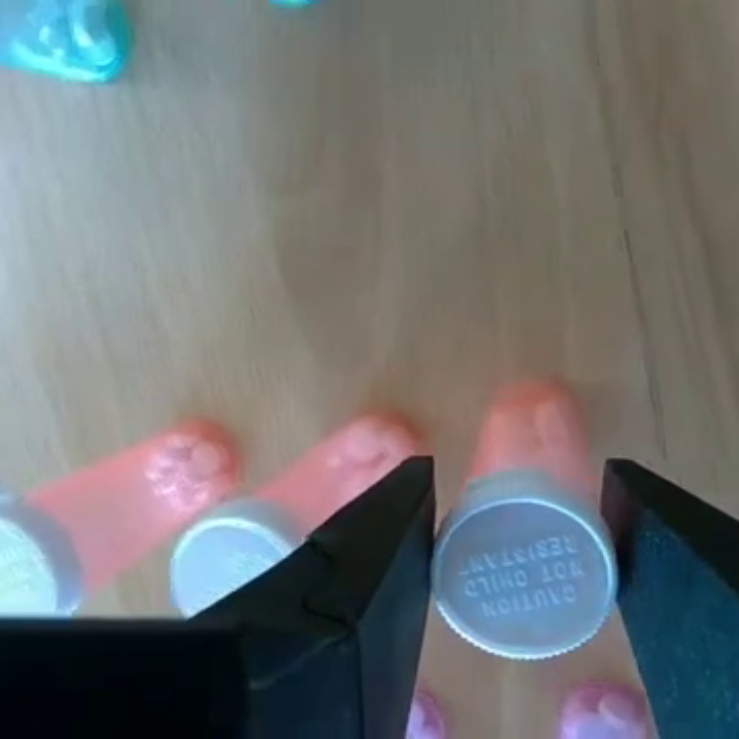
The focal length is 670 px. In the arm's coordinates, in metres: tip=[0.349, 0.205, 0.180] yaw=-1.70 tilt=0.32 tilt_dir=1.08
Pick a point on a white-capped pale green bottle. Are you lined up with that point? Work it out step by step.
White-capped pale green bottle: pixel (52, 37)
Going straight down, the gripper lands at: (531, 491)
Gap right in the image ≈ -0.115 m
Gap up in the image ≈ 0.084 m
Image right, in the arm's axes = (cos(yaw), sin(yaw)) = (cos(-1.70), sin(-1.70)) = (-0.129, -0.992)
Image up, in the arm's axes = (-sin(yaw), cos(yaw)) = (0.992, -0.129)
Move = gap right × image right + gap up × image up = -0.115 × (-0.129, -0.992) + 0.084 × (0.992, -0.129) = (0.098, 0.103) m
Goal = tip + move = (0.349, 0.205) + (0.098, 0.103) = (0.447, 0.308) m
Distance to move = √(0.098² + 0.103²) = 0.142 m
Lined up (within 0.02 m)? 0.142 ≥ 0.02, so no
